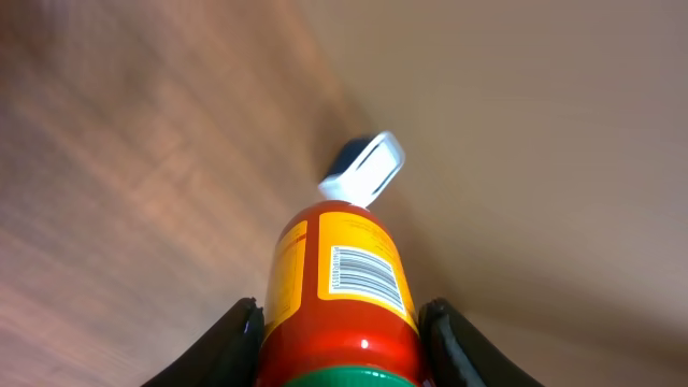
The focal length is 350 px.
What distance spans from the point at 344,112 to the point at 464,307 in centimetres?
74.0

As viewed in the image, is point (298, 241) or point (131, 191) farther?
point (131, 191)

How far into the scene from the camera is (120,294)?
0.387 meters

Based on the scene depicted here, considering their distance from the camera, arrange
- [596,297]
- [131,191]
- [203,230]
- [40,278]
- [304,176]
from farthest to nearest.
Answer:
[596,297] > [304,176] > [203,230] > [131,191] > [40,278]

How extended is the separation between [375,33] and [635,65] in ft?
1.070

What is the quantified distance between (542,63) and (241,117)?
1.329 ft

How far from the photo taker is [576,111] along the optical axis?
0.458 m

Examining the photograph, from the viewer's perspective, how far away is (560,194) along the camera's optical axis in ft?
1.876

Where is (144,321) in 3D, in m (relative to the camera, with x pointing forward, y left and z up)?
(0.405, 0.235, -0.149)

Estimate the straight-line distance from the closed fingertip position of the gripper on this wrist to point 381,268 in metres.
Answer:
0.017

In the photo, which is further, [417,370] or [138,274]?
[138,274]

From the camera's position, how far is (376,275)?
92 mm

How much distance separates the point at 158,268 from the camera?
416 mm

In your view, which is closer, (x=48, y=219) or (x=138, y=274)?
(x=48, y=219)

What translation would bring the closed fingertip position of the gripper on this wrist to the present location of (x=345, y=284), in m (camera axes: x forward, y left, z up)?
(-0.009, -0.001, 0.012)

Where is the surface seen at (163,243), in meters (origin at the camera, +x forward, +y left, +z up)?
(0.420, 0.219, -0.059)

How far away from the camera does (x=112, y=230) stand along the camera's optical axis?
380 millimetres

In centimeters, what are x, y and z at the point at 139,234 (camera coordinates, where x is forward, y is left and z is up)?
(40.0, 23.7, -4.7)

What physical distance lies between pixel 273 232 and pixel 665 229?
594 mm

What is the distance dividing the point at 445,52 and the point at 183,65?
0.351 metres

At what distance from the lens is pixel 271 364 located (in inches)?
2.91

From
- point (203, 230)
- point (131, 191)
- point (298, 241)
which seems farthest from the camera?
point (203, 230)

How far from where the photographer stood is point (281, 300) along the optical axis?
0.088m

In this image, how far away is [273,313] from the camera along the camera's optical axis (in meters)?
0.087

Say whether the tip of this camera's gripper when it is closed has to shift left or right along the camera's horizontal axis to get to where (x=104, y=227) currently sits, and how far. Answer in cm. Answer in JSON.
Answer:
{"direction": "left", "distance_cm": 25.9}

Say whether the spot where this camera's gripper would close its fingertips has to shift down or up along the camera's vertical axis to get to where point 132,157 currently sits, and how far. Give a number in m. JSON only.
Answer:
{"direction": "up", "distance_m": 0.076}

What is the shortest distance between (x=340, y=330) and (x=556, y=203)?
633 millimetres
